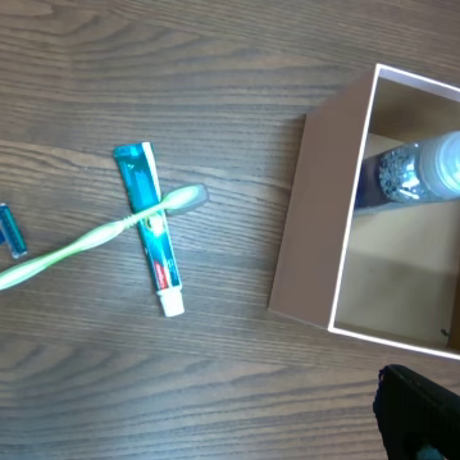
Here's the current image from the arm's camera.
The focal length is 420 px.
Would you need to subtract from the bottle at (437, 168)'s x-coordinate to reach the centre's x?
yes
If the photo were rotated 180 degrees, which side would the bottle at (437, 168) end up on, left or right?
left
